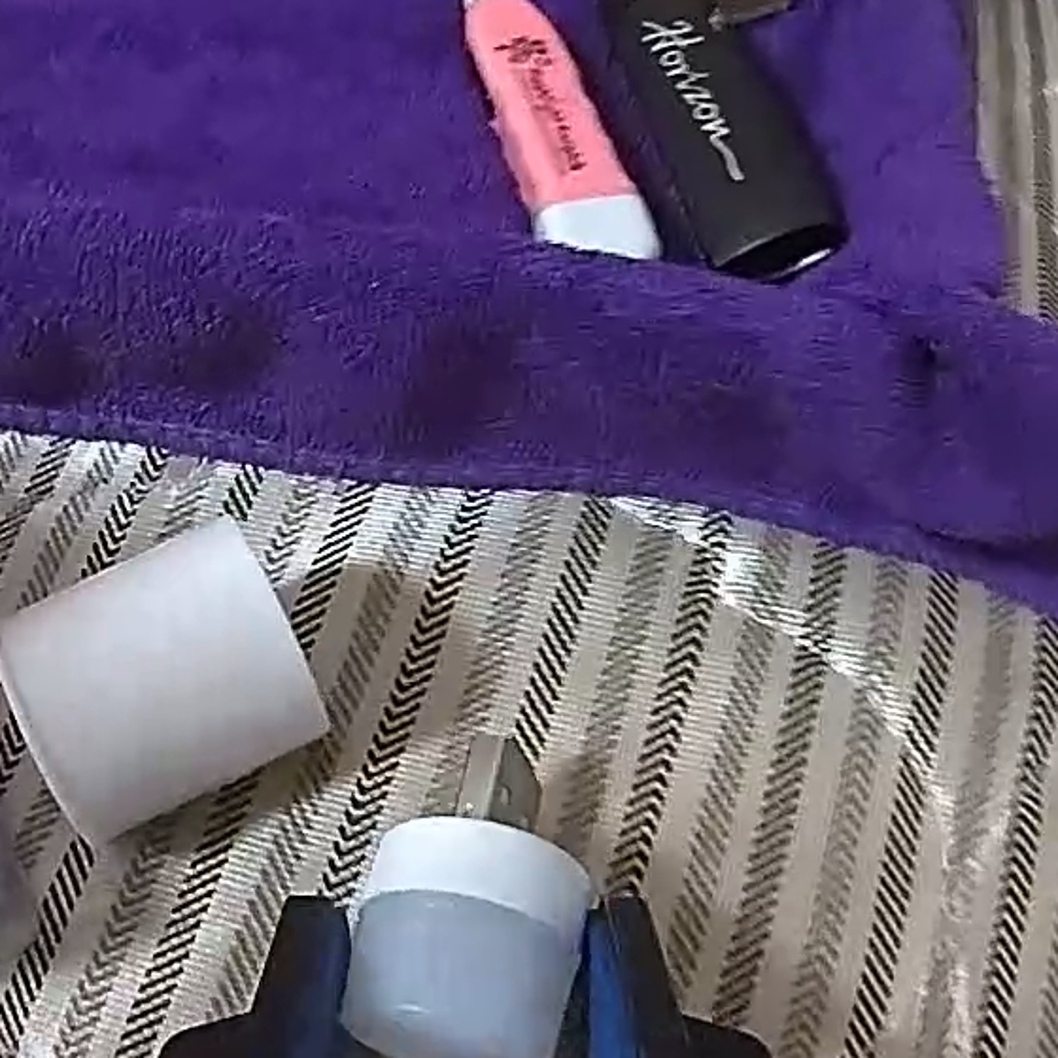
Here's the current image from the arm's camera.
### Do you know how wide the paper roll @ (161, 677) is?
3.1 cm

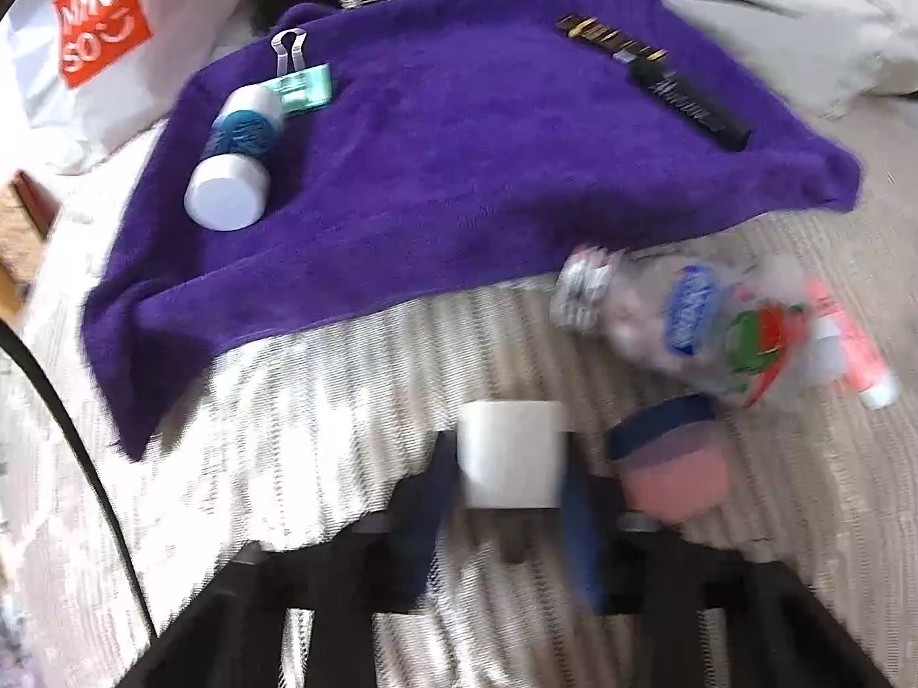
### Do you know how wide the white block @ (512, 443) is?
2.8 cm

